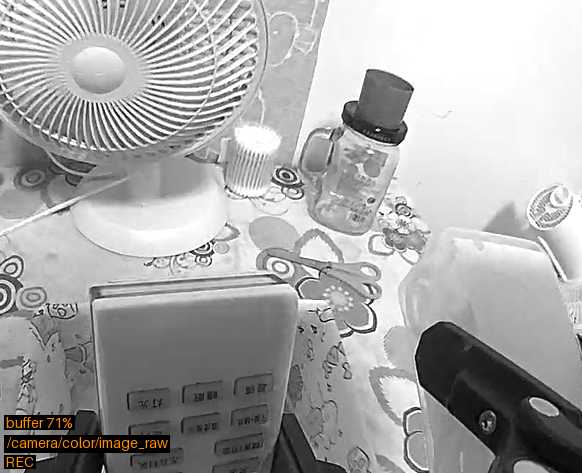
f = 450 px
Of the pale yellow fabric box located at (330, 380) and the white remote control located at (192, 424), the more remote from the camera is the pale yellow fabric box.
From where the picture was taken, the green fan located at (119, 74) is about ten inches away.
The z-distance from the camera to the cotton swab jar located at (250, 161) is twenty inches.
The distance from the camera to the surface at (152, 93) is eleven inches.
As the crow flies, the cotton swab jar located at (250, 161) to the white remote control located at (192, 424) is seventeen inches.
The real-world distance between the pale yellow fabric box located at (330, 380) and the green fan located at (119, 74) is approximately nine inches.
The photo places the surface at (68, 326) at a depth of ten inches.
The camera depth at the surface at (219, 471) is four inches.
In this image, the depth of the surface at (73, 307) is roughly ten inches.
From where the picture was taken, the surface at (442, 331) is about four inches away.
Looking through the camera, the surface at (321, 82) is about twenty-two inches away.
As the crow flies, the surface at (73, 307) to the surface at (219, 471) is eight inches.
